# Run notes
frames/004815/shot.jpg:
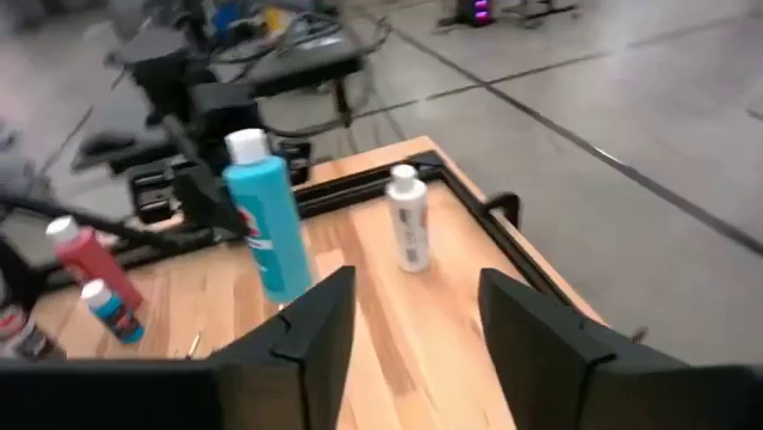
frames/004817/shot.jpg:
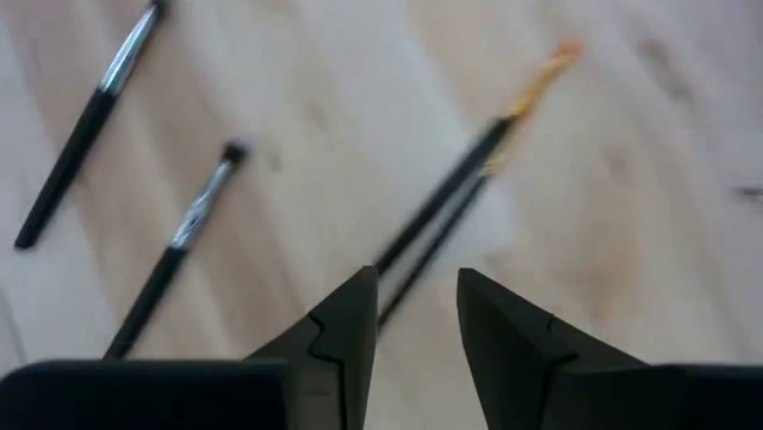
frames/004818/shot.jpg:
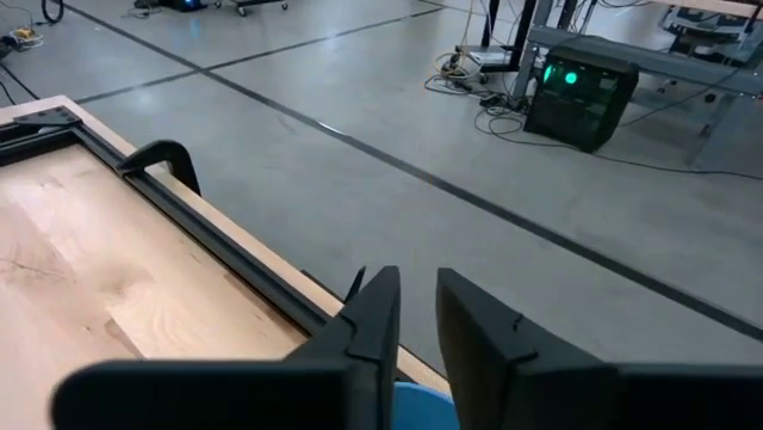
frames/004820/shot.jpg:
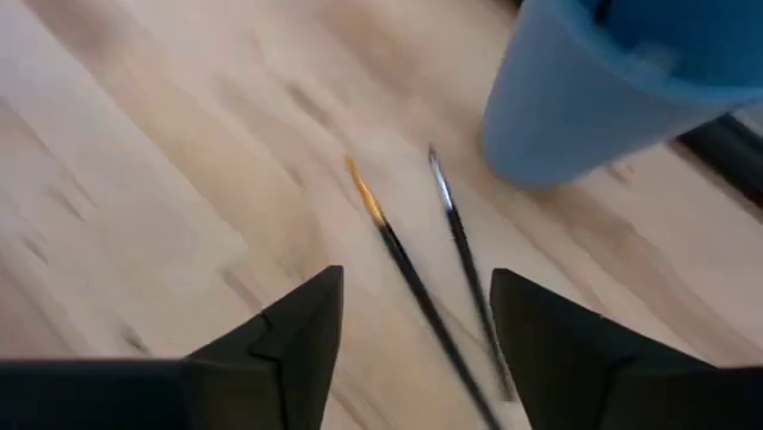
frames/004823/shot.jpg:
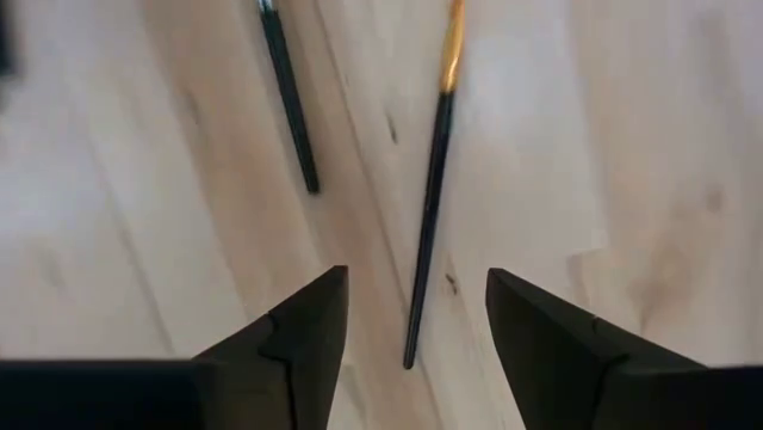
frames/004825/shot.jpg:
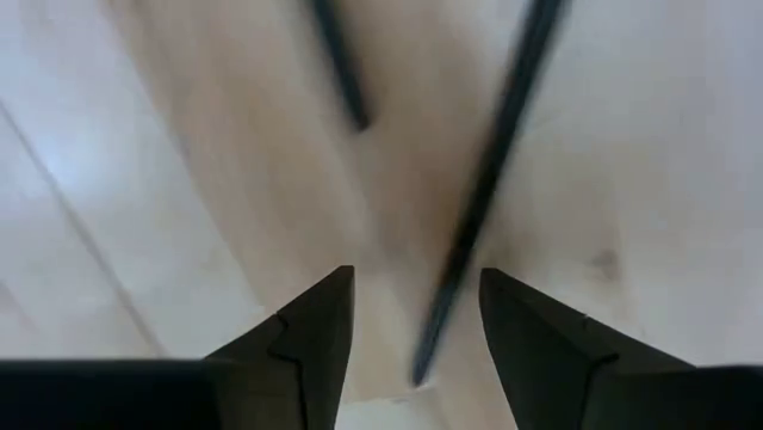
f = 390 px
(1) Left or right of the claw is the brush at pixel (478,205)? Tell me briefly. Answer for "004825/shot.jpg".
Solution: Right, as far as I can tell.
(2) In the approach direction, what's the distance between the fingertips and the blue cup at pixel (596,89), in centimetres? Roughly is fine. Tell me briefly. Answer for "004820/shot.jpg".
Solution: Looks like 2 centimeters.
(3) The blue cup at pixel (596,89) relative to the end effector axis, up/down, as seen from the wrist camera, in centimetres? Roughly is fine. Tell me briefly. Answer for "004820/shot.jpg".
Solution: 5 centimeters up in the tool frame.
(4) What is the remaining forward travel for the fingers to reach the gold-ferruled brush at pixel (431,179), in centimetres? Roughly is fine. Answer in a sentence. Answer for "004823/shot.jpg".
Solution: I'd say 7 centimeters.
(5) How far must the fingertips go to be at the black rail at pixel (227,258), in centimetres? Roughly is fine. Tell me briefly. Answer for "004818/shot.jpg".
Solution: Estimated at 31 centimeters.
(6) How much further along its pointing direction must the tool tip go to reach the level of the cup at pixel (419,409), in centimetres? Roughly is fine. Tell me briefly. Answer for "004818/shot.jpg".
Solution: Close to 4 centimeters.
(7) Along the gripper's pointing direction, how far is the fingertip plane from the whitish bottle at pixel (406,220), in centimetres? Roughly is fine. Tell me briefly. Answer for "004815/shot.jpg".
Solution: About 38 centimeters, forward only.
